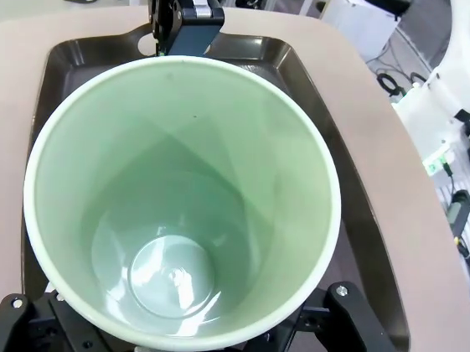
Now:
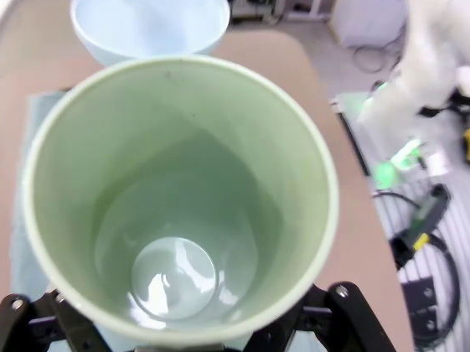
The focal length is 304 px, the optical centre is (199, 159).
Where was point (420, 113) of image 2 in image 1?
[455, 116]
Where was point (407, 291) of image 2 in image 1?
hidden
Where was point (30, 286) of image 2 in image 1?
hidden
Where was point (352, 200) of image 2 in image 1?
[424, 196]
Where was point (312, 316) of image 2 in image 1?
on the gripper
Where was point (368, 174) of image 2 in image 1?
hidden
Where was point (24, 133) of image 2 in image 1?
[21, 90]
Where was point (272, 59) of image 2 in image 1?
[323, 44]
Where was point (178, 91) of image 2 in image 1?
moved
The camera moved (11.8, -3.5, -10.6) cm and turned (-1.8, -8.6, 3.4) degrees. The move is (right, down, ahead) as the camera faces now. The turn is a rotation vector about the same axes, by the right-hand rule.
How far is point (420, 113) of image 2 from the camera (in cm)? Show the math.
Same point in image 1: (455, 116)
Lens distortion: too large to triangulate
Depth by eye ≈ 42.1 cm
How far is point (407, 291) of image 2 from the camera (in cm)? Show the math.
Same point in image 1: hidden, so can't triangulate
Depth by eye ≈ 40.6 cm
